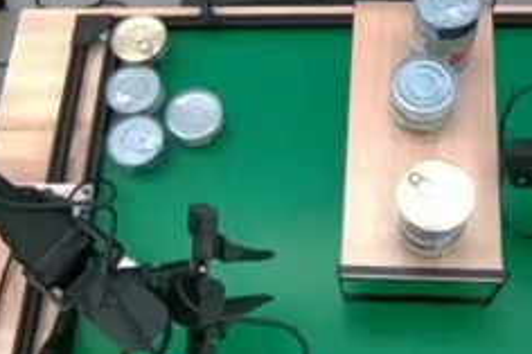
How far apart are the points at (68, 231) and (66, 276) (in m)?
0.045
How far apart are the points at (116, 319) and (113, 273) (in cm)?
6.4
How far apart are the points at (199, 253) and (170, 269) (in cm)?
3.6
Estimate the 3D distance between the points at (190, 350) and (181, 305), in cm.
8.6
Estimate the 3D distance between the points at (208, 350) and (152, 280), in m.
0.101
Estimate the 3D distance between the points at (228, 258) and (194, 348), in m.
0.104
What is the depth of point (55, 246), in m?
0.713
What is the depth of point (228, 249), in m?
0.788
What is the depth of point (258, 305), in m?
0.829
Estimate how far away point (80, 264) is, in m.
0.726
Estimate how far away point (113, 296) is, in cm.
66.7
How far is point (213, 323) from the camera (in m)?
0.732
